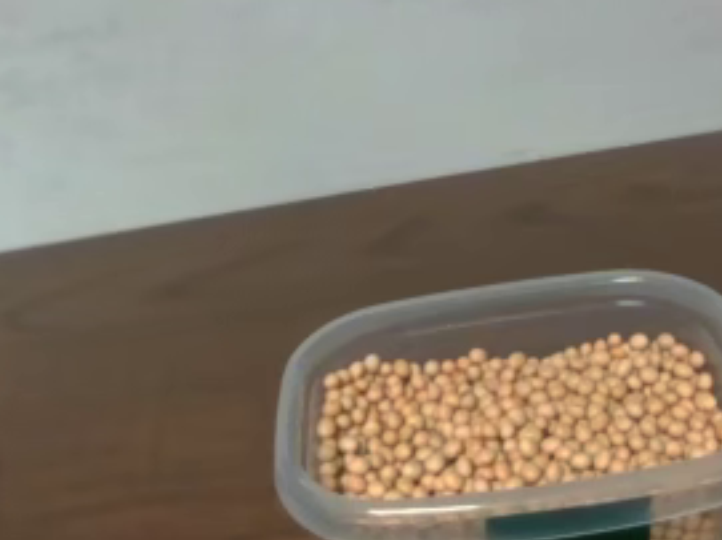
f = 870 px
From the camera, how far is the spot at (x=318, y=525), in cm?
around 25.2cm
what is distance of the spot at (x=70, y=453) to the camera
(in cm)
around 41.1cm
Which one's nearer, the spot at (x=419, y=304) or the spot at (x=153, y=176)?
the spot at (x=419, y=304)
